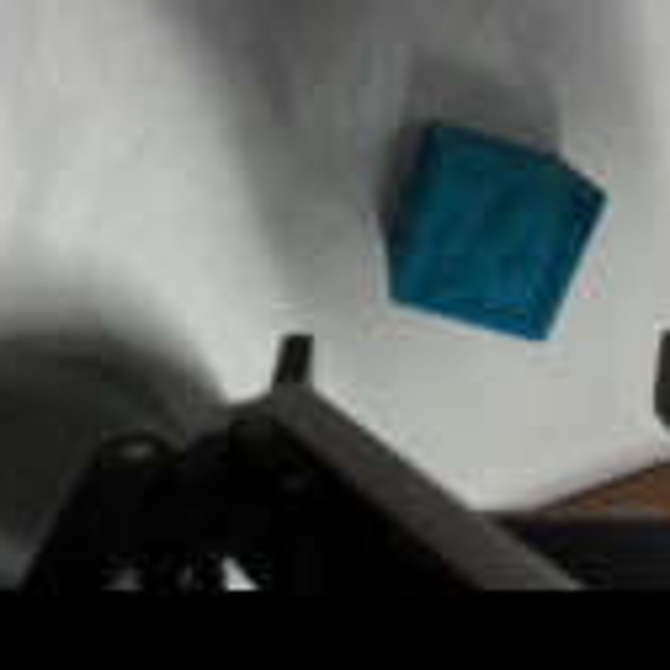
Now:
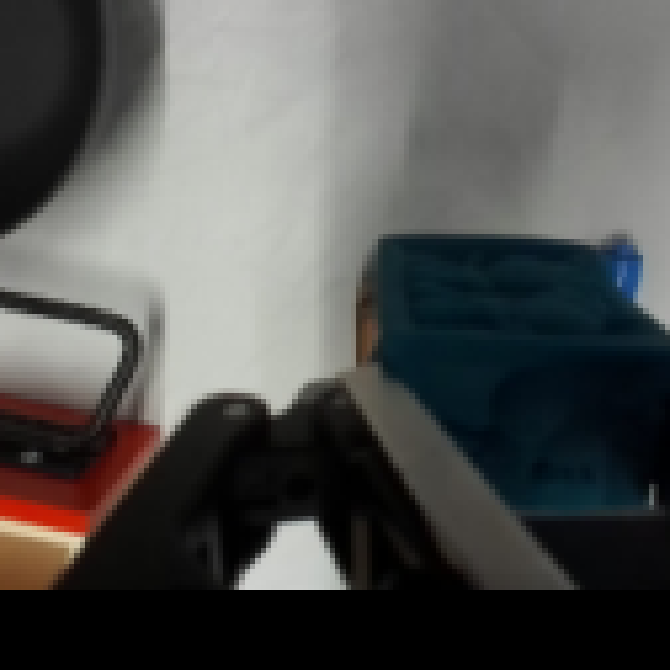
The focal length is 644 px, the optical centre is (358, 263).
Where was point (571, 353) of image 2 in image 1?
moved
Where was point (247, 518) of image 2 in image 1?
on the gripper
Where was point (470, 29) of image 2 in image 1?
hidden
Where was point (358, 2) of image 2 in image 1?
[400, 306]
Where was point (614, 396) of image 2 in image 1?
moved
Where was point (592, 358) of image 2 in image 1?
moved
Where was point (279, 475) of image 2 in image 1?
on the gripper
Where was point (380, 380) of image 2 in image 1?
on the gripper
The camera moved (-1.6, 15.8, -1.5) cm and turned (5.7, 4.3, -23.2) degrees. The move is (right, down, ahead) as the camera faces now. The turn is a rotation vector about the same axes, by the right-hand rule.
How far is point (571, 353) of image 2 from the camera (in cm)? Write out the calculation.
Same point in image 1: it moved, so can't triangulate
Depth ~ 11.3 cm
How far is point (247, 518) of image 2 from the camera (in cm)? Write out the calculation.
Same point in image 1: it moves with the camera, so can't triangulate
Depth ~ 10.8 cm
